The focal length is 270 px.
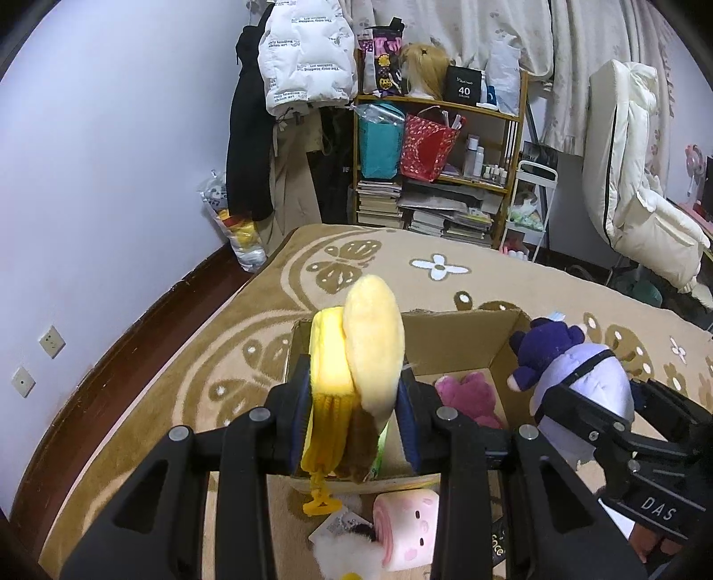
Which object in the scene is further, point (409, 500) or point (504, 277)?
point (504, 277)

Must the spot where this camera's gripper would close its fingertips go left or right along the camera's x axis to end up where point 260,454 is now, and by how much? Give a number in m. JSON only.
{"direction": "left", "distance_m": 0.026}

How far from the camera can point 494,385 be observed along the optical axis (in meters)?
0.308

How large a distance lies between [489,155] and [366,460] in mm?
1374

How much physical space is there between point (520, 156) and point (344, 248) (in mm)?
1037

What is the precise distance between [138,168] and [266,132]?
19.91 inches

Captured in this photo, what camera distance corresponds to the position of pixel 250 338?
38.4 cm

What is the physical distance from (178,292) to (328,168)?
867 mm

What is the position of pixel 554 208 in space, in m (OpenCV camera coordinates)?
(1.084, -0.447, 1.138)

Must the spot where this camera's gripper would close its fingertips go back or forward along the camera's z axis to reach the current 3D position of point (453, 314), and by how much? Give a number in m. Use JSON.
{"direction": "forward", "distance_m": 0.124}

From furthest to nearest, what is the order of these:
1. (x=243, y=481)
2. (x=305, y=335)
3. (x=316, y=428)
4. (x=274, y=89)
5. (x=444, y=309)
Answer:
1. (x=274, y=89)
2. (x=444, y=309)
3. (x=305, y=335)
4. (x=316, y=428)
5. (x=243, y=481)

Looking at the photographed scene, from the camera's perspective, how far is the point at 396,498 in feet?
0.598

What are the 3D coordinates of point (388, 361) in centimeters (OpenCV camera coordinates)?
(1.3, 2.5, 9.7)

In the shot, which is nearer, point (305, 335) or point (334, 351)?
point (334, 351)

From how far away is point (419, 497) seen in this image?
181mm

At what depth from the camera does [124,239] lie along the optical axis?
72.4 centimetres

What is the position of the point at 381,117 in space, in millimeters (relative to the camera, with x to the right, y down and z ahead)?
(113, -677, 911)

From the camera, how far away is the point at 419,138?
0.906m

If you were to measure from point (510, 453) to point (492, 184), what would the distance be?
1.211 metres

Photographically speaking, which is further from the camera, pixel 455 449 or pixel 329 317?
pixel 329 317

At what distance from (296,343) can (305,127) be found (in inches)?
40.61

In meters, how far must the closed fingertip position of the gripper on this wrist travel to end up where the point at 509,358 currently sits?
0.242

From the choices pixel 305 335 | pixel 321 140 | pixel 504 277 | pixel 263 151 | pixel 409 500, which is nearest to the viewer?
pixel 409 500

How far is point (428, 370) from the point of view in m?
0.318

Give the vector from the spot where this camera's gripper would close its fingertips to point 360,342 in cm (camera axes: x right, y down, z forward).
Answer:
(0.3, -1.7, -3.5)

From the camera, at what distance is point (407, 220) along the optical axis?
1.222 metres

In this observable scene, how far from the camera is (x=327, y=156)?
113.2 centimetres
